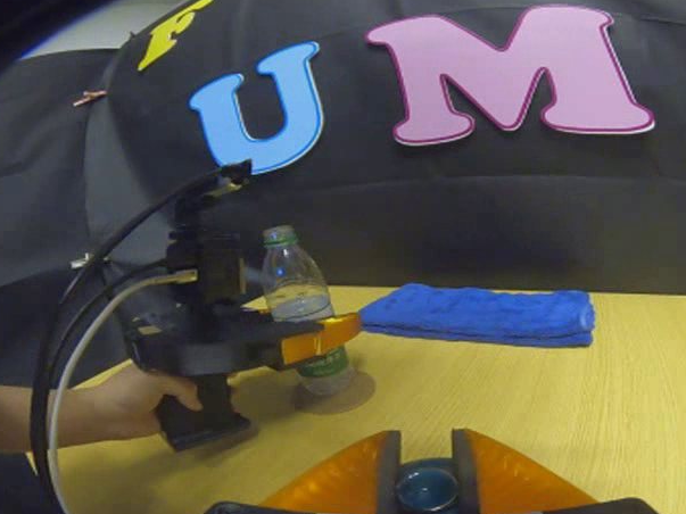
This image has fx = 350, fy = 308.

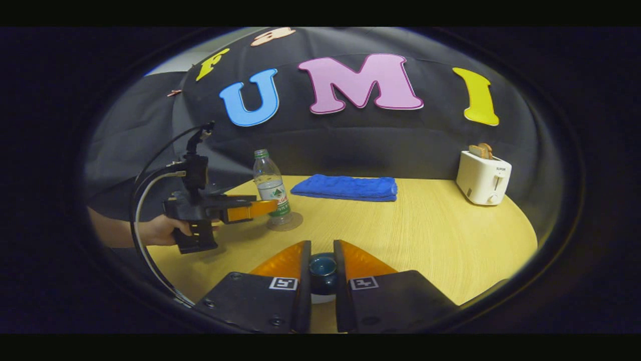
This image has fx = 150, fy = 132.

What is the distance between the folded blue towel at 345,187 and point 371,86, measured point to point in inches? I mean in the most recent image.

From the folded blue towel at 345,187 to point 371,86 it is 16.1 in.

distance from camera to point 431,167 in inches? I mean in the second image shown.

Looking through the camera, point 431,167 is about 18.1 in away.

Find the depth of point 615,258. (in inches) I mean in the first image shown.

From where the picture was taken, point 615,258 is about 16.5 in away.

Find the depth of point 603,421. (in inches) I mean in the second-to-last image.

Point 603,421 is at a depth of 7.9 in.

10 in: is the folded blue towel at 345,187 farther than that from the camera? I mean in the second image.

yes

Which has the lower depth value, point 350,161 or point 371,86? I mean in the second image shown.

Of the two, point 350,161 and point 371,86, the one nearest the camera is point 371,86.

